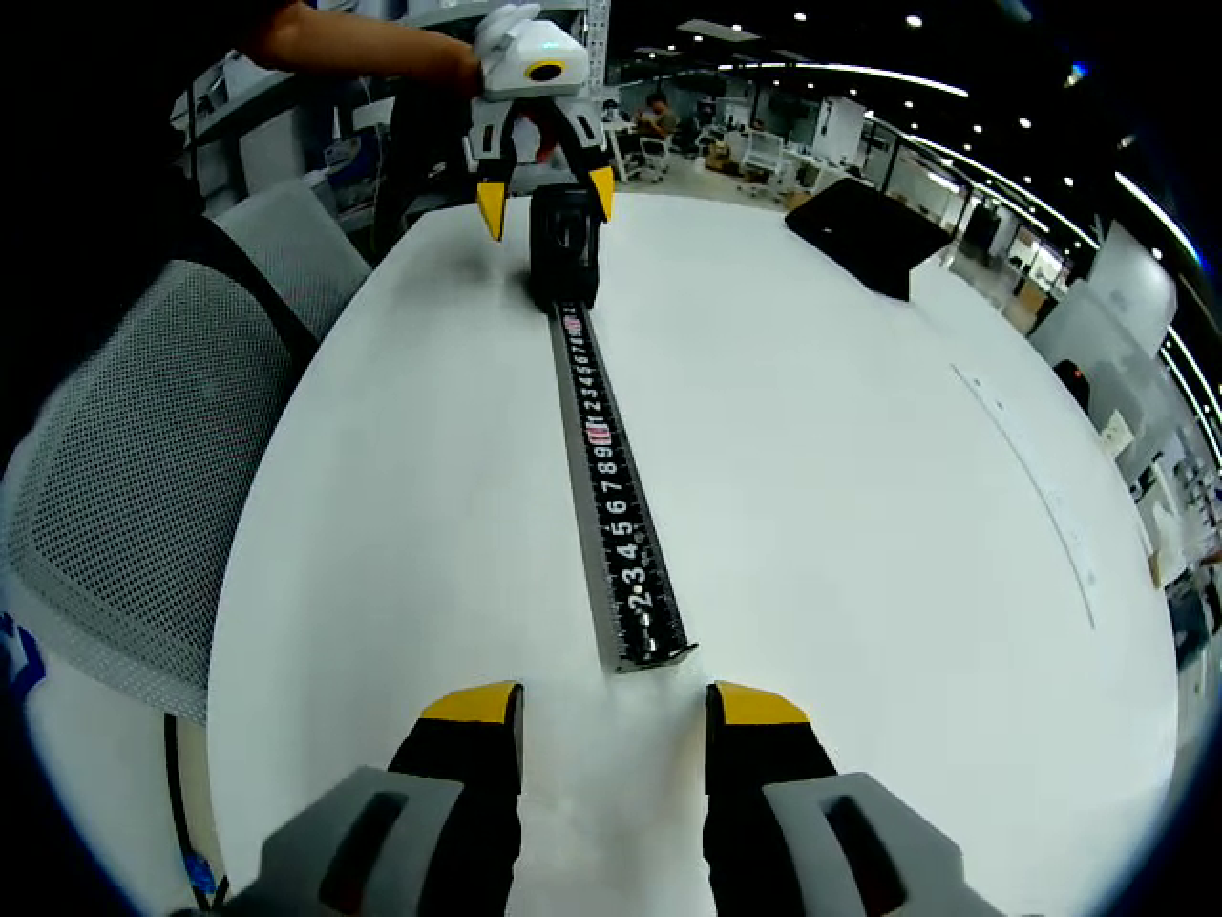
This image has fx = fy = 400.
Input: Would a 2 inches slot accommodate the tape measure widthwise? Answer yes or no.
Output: Yes
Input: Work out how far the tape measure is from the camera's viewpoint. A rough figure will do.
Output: 5 inches
